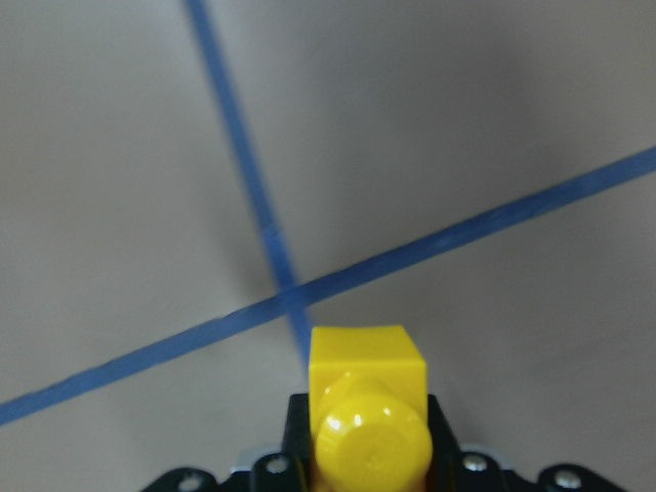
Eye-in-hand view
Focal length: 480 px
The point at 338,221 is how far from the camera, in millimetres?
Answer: About 223 mm
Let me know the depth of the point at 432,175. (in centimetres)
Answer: About 22.1 cm
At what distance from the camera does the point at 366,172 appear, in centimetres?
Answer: About 22.2 cm
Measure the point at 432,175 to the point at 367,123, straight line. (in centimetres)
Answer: About 3.9 cm
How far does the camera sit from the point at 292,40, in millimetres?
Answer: About 223 mm
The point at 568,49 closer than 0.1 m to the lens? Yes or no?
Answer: No
